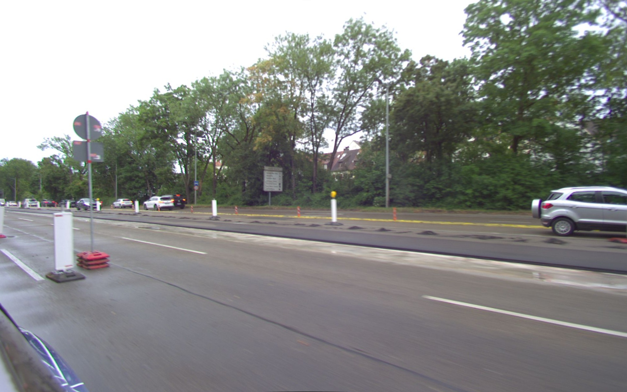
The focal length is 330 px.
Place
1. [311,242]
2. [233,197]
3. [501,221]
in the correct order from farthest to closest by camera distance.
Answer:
[233,197] > [501,221] > [311,242]

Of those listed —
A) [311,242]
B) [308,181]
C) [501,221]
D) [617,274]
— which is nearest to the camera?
[617,274]

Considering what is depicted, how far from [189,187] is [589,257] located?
5009cm

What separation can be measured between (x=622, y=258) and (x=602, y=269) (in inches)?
48.8

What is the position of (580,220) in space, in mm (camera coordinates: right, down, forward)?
(8811, 800, 10554)

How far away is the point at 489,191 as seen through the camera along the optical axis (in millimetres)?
21996

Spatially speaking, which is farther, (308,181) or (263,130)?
(263,130)

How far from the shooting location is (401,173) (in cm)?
2608

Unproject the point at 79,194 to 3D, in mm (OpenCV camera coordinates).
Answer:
(-53893, -102, 76516)

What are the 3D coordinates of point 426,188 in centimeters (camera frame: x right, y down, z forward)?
(895, -47, 2465)

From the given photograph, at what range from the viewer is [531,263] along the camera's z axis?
7.18m

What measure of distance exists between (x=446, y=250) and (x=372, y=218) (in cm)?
1321

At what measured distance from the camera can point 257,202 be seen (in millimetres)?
37663

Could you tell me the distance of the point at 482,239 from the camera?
10.4 metres

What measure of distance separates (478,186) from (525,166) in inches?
115

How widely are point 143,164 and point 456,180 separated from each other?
50.9 m

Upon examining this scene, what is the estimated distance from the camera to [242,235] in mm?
13957

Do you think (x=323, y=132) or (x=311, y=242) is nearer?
(x=311, y=242)

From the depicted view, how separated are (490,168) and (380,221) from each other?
1032 centimetres

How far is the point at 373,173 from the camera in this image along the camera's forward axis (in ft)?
93.7

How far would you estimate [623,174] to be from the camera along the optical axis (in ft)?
61.7

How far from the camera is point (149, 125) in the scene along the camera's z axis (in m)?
44.3

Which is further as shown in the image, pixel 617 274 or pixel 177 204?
pixel 177 204
